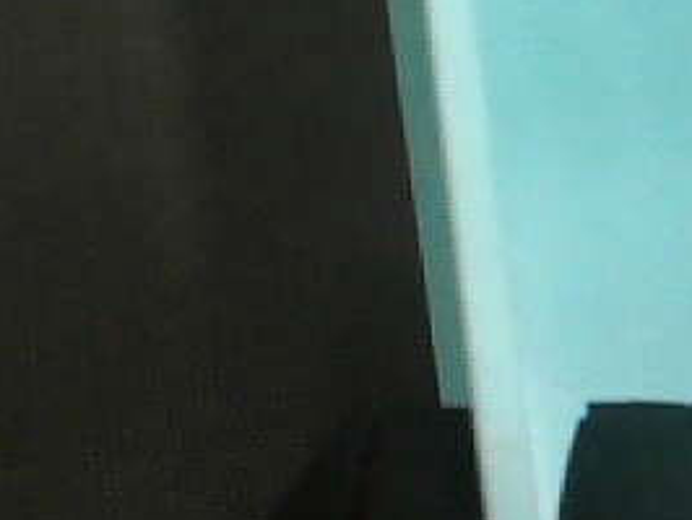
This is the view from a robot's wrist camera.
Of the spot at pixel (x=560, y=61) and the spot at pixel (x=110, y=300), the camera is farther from the spot at pixel (x=110, y=300).
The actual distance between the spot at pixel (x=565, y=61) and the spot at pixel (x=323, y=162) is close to 3 inches.
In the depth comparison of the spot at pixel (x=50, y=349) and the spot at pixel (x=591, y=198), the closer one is the spot at pixel (x=591, y=198).
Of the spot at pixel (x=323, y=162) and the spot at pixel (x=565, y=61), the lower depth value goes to the spot at pixel (x=565, y=61).
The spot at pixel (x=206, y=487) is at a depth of 11 inches.
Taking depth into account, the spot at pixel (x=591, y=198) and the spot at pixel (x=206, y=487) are 4 inches apart.
